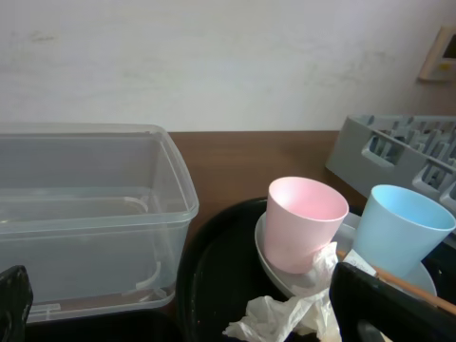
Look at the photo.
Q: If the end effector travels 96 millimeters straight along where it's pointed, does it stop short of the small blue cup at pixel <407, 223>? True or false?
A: true
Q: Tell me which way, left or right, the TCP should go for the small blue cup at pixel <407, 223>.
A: That's right.
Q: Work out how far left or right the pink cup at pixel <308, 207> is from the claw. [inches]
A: I'd say 5 inches to the right.
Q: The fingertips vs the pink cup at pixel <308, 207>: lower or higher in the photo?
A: In the photo, the fingertips appear lower than the pink cup at pixel <308, 207>.
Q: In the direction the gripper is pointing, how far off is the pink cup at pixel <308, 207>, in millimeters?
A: Something like 218 millimeters.
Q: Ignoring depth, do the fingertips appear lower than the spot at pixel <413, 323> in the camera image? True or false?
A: False.
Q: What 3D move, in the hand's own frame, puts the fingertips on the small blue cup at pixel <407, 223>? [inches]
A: Move the gripper 8 inches to the right, 4 inches down and 7 inches forward.
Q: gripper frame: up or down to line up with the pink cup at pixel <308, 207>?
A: For pointing at the pink cup at pixel <308, 207>, the required vertical shift in the tool frame is down.
